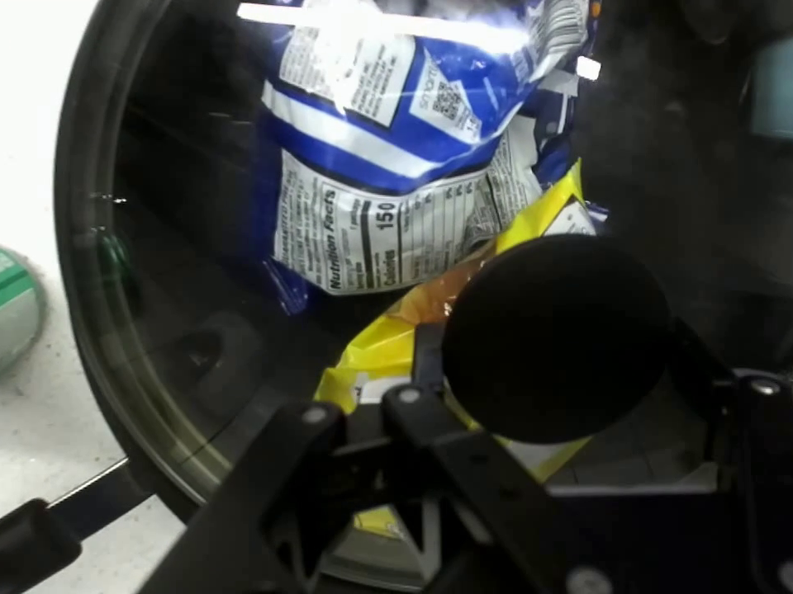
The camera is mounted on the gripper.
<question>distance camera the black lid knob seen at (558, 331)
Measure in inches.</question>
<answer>5.9 inches</answer>
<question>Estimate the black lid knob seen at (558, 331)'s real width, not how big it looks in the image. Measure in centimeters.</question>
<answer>5.7 centimeters</answer>
